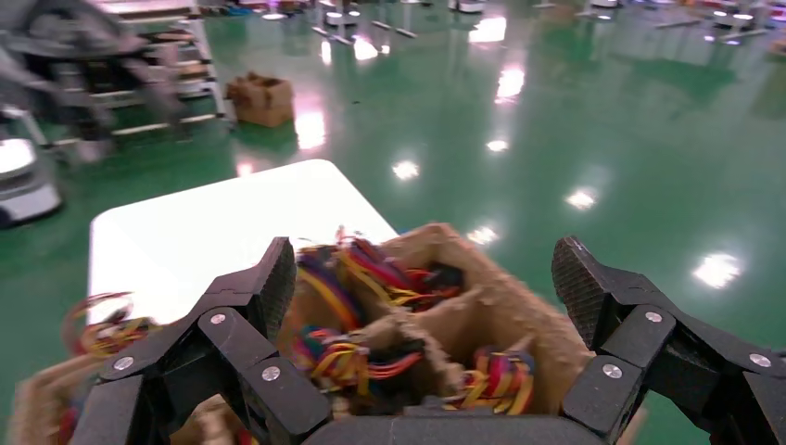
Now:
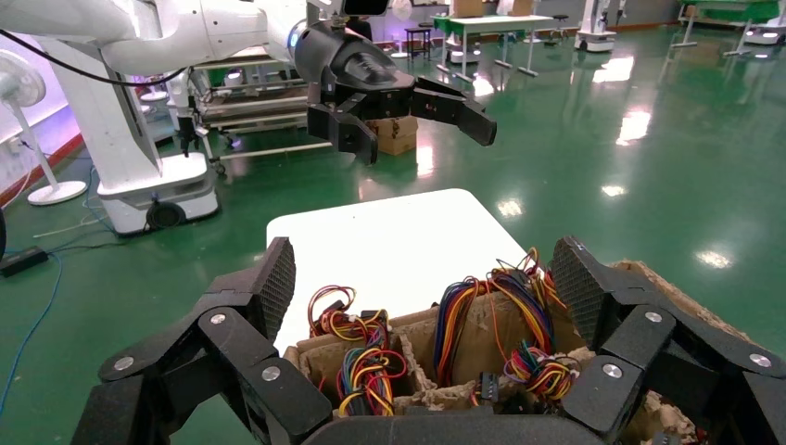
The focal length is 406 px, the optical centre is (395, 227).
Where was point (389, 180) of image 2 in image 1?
[268, 153]
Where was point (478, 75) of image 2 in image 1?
[359, 37]
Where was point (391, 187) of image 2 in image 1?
[271, 160]
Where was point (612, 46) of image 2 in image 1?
[482, 7]
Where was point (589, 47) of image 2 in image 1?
[463, 8]
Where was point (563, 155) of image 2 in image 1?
[443, 116]
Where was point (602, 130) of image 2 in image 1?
[481, 89]
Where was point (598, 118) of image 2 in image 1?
[476, 78]
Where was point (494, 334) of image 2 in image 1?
[301, 322]
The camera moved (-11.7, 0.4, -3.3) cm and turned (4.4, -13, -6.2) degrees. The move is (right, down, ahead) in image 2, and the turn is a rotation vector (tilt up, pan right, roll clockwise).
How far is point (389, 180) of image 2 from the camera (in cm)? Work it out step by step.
Same point in image 1: (268, 153)
Lens distortion: small
With the camera's turn undone = (268, 153) rotated by (-4.4, 13, 6.2) degrees = (371, 180)
Parallax in x = 371 − 389 = -18 px
Pixels from centre = 371 − 395 = -24 px
Depth = (focal length × move right − pixels from centre × move ahead) ÷ parallax = (406 × (-11.7) − (-24) × (-3.3)) ÷ (-18) = (-4750.2 − 79.2) ÷ (-18) = -4829.4 ÷ (-18) = 268.3 cm
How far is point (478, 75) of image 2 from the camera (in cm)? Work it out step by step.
Same point in image 1: (359, 37)
Lens distortion: small
With the camera's turn undone = (359, 37) rotated by (-4.4, 13, 6.2) degrees = (470, 74)
Parallax in x = 470 − 478 = -8 px, too small to triangulate
Depth ≈ 500.8 cm
